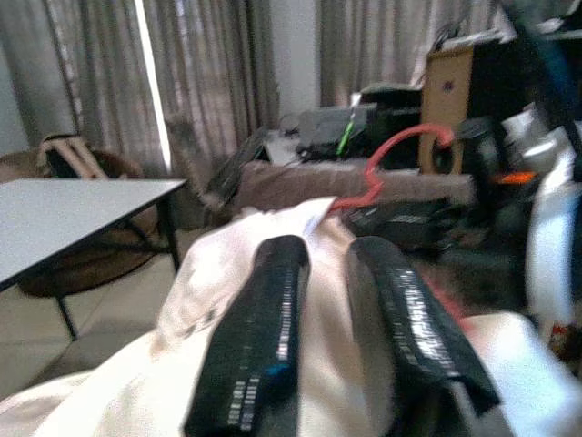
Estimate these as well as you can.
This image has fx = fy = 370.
Depth estimate for the surface at (411, 290), please. Report lengths in centimeters. 6.8 cm
Would the surface at (441, 336) be more than 3 cm from the camera in this shot? Yes
Where along the depth axis is the surface at (559, 253), counting from the camera? Report lengths in centimeters. 13.2 cm
how much farther is the surface at (28, 407) compared to the surface at (412, 317)
Report lengths in centimeters. 28.8 cm
